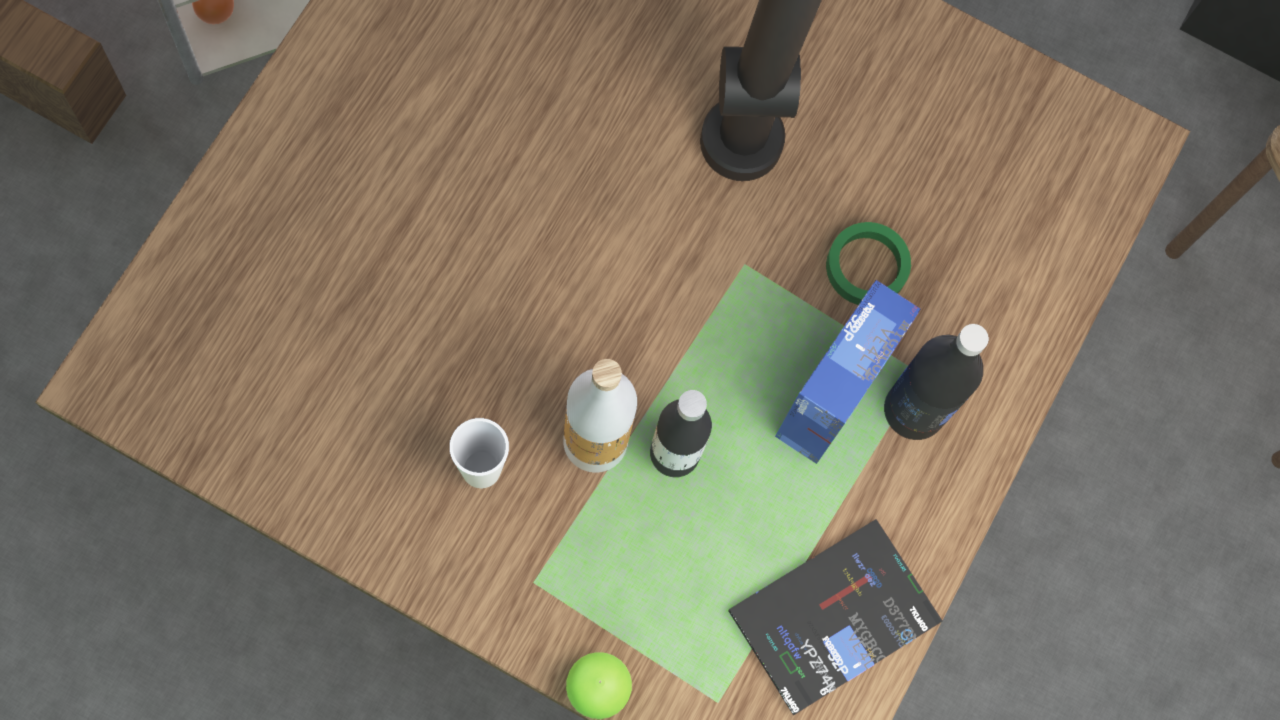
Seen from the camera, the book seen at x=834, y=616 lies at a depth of 7.0 ft.
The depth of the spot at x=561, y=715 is 9.1 ft.
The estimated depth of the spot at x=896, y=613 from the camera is 7.0 ft.
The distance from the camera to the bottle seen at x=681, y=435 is 6.7 ft.
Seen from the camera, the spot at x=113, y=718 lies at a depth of 9.0 ft.
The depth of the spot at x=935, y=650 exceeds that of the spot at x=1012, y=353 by 2.0 ft.
